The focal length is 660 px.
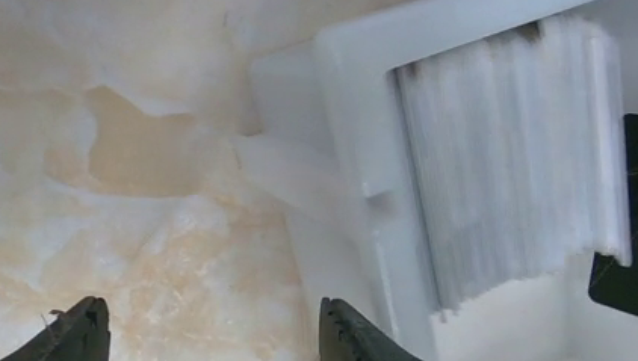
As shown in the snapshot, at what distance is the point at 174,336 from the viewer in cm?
19.8

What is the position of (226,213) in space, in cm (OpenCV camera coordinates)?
(-2.9, 1.0, 19.8)

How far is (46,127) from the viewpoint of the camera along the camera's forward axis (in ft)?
0.562

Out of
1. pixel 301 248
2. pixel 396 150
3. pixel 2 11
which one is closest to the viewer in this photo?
pixel 396 150

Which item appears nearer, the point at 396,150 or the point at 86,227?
the point at 396,150

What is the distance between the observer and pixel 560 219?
0.497 feet

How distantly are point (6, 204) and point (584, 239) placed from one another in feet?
0.476

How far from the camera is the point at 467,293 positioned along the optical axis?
0.146 metres

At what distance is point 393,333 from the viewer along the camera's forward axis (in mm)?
137

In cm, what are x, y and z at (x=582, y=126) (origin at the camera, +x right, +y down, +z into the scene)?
(5.4, -1.1, 14.8)

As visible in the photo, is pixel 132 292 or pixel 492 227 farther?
pixel 132 292

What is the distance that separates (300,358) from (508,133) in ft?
0.370

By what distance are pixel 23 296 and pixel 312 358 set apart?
0.098 metres

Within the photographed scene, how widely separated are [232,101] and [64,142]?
0.164ft

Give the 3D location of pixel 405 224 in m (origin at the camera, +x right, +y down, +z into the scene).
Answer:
(0.016, 0.009, 0.133)

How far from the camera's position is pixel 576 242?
0.155 meters

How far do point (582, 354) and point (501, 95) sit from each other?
0.546 feet

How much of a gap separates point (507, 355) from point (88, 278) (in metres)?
0.160

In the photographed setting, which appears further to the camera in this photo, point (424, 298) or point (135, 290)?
point (135, 290)

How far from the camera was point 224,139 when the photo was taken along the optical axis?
0.194m

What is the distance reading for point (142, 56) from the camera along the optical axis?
179 mm

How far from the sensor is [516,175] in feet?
0.475

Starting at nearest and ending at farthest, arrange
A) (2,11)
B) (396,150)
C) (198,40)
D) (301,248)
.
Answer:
(396,150), (2,11), (198,40), (301,248)
